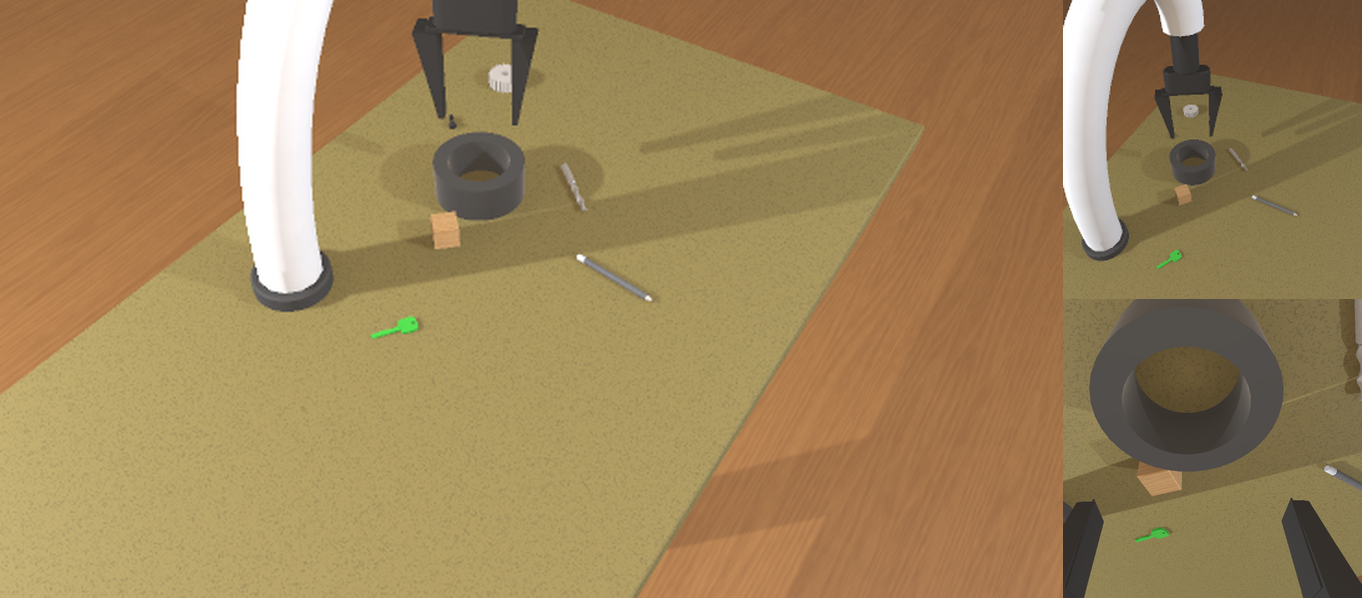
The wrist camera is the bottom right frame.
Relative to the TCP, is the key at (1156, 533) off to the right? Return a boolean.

false

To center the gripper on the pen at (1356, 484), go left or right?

right

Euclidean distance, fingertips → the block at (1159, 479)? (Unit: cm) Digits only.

12.1

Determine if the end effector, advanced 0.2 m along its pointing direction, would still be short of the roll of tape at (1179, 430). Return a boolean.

false

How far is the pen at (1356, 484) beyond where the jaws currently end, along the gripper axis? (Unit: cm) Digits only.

10.8

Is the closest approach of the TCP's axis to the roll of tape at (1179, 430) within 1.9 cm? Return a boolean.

false

